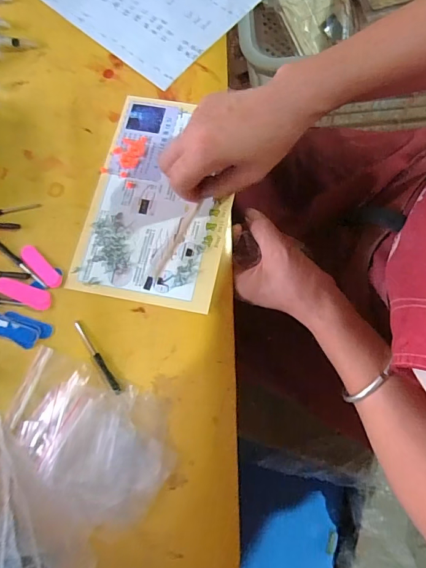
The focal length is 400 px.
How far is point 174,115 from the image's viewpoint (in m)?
0.405

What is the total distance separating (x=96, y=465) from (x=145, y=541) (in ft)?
0.229

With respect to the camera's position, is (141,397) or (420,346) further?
(141,397)

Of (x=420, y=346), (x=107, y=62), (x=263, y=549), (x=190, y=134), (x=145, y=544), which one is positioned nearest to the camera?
(x=420, y=346)

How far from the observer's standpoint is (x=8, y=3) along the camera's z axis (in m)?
0.459

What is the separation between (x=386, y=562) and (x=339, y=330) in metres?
0.551

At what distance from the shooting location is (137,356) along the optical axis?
0.388m

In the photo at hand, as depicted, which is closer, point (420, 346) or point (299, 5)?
point (420, 346)

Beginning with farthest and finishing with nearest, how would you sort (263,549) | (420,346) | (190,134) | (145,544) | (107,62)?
1. (263,549)
2. (107,62)
3. (145,544)
4. (190,134)
5. (420,346)

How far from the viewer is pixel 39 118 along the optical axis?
435 millimetres

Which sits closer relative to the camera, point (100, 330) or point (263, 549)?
point (100, 330)

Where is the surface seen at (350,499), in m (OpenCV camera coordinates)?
(0.237, 0.346, 0.704)

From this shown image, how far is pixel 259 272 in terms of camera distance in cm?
38.3

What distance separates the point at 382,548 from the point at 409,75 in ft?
2.416

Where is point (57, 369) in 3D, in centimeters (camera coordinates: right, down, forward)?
(-13.0, 6.8, 40.2)

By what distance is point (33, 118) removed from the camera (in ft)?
1.431

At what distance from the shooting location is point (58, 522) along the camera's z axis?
371 mm

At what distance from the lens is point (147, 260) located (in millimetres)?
397

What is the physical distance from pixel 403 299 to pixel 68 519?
0.308m

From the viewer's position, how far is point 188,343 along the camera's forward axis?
15.12 inches

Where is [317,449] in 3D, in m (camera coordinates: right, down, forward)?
(0.184, 0.266, 0.706)

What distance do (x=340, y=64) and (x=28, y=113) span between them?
1.090 ft

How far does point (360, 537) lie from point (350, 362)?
19.36 inches
